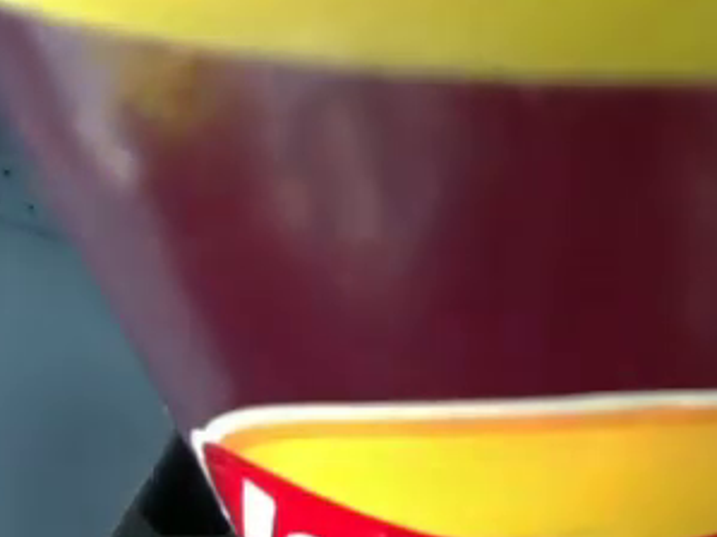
Prompt: Identify whichever of the point at (82,475) and the point at (80,312) lies farther from the camera.
Response: The point at (80,312) is more distant.

Prompt: Please compute the straight-line distance between the point at (80,312) and the point at (63,399). In meters, please.
Response: ~0.049 m

Prompt: In this picture, how far from the camera is the point at (56,341)? In meters, please.
Response: Looks like 0.404 m.

Prompt: Tell me how far it is between the point at (149,427) and the point at (82,475). In meters, please.
Response: About 0.035 m.

Prompt: How much distance separates the camera from the point at (58,334)? In meters, please.
Response: 0.406 m or so.

Prompt: Where along the depth axis is the point at (63,399), counting from the camera? In meters, please.
Response: Somewhere near 0.382 m.

Prompt: Can you tell how far the point at (149,427) is from the camera? In meters, please.
Response: That's 0.362 m.

